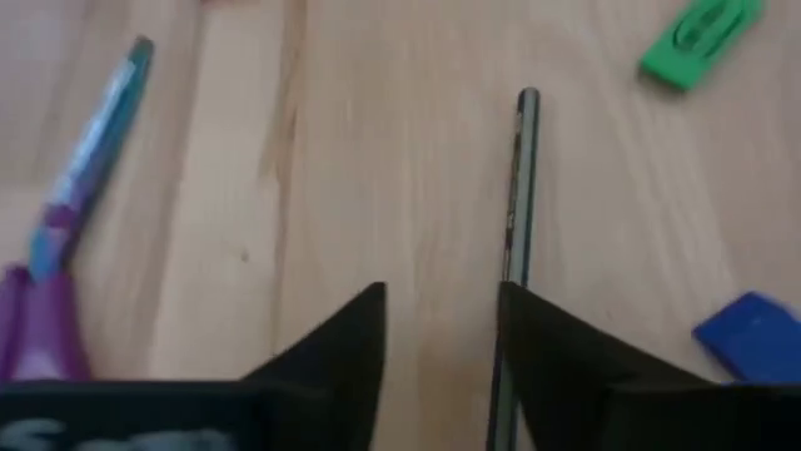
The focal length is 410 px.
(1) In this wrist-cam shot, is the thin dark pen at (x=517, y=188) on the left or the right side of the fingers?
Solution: Right.
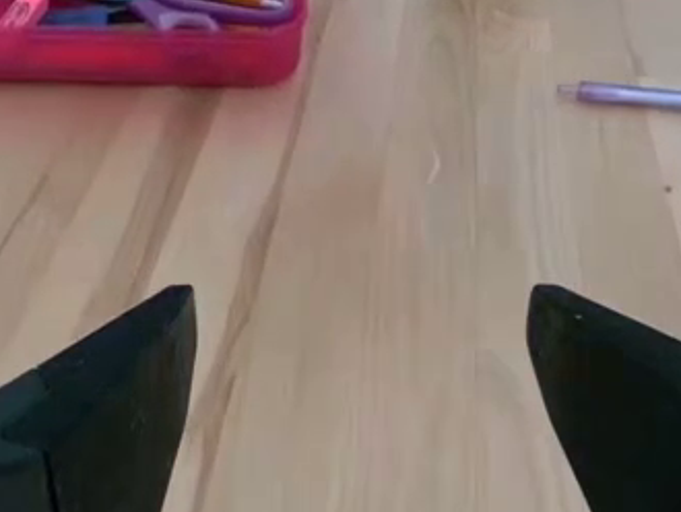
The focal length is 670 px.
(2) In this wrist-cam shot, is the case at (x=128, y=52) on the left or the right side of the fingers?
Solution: Left.
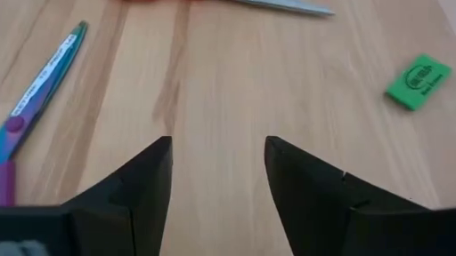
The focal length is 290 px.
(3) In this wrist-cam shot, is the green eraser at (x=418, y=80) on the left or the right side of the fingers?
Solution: Right.
